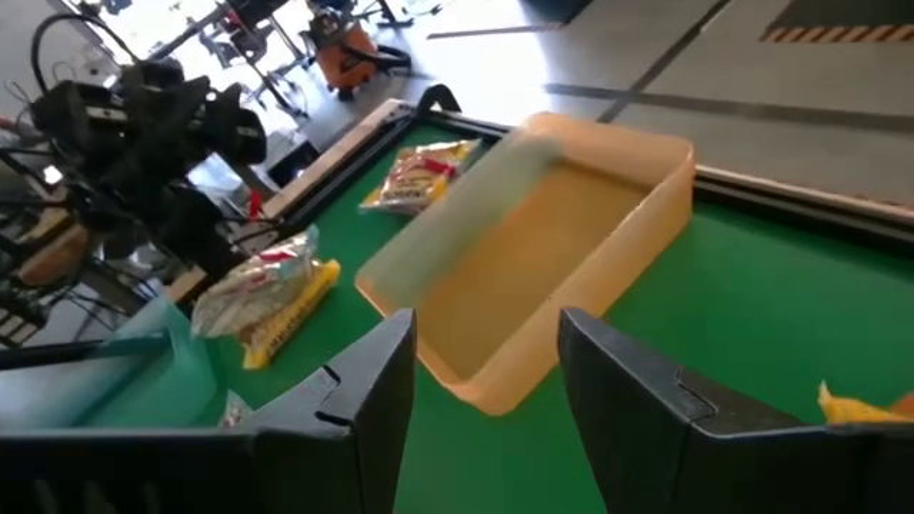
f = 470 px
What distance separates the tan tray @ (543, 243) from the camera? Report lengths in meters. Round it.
~0.44 m
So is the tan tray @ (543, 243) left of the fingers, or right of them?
right
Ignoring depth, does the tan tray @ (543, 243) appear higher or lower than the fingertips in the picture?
higher
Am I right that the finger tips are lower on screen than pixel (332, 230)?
yes
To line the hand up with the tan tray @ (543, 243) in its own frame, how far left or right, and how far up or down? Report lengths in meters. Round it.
right by 0.07 m and down by 0.09 m
